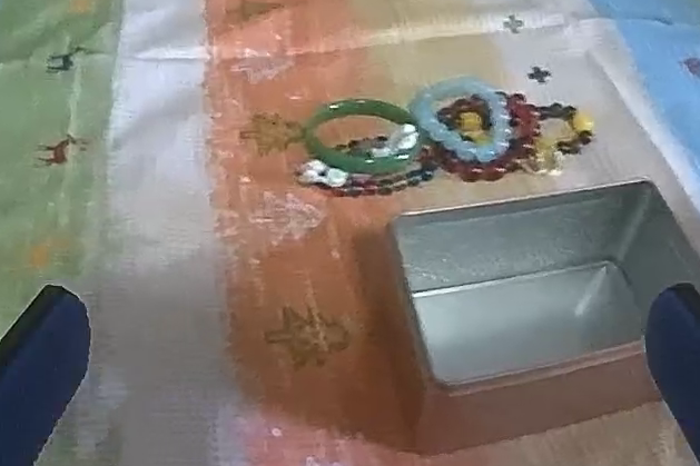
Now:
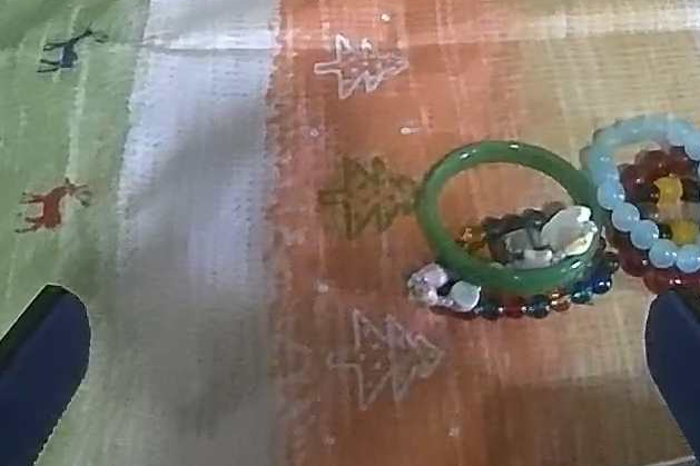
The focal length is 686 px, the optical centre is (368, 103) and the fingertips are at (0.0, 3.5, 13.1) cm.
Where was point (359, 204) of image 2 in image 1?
[266, 137]
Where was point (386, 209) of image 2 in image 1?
[284, 139]
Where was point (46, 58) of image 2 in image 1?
[51, 65]
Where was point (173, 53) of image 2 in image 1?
[138, 60]
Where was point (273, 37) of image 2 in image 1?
[204, 50]
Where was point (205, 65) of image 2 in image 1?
[160, 66]
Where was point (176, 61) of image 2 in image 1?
[141, 64]
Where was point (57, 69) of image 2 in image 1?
[59, 71]
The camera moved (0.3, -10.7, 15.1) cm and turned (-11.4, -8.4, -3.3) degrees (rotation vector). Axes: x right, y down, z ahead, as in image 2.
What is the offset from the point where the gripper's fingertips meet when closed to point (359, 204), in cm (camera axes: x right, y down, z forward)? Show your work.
Match in image 1: (266, 137)
Lens distortion: small
Without the rotation = (266, 137) rotated by (11.4, 8.4, 3.3) degrees = (369, -3)
Disparity in y = -3 - 204 = -207 px
Pixels from centre = -3 - 103 = -106 px
Depth = (focal length * move down - pixels from centre * move ahead) / disparity = (686 * (-10.7) - (-106) * 15.1) / (-207) = (-7340.2 - (-1600.6)) / (-207) = -5739.6 / (-207) = 27.7 cm
Right of the camera = (x - centre x) * depth / focal length = (359 - 368) * 27.7 / 686 = -0.4 cm
Down from the camera = (y - centre y) * depth / focal length = (204 - 103) * 27.7 / 686 = 4.1 cm
Offset = (right, down, depth) - fingertips = (-0.4, 4.1, 27.7) - (0.0, 3.5, 13.1) = (-0.4, 0.6, 14.6) cm
Would the fingertips close on that exact spot? no
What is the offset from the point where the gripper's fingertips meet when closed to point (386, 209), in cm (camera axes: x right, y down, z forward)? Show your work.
Match in image 1: (284, 139)
Lens distortion: small
Without the rotation = (284, 139) rotated by (11.4, 8.4, 3.3) degrees = (387, 0)
Disparity in y = 0 - 209 = -209 px
Pixels from centre = 0 - 103 = -103 px
Depth = (focal length * move down - pixels from centre * move ahead) / disparity = (686 * (-10.7) - (-103) * 15.1) / (-209) = (-7340.2 - (-1555.3)) / (-209) = -5784.9 / (-209) = 27.7 cm
Right of the camera = (x - centre x) * depth / focal length = (386 - 368) * 27.7 / 686 = 0.7 cm
Down from the camera = (y - centre y) * depth / focal length = (209 - 103) * 27.7 / 686 = 4.3 cm
Offset = (right, down, depth) - fingertips = (0.7, 4.3, 27.7) - (0.0, 3.5, 13.1) = (0.7, 0.8, 14.6) cm
Would the fingertips close on that exact spot? no
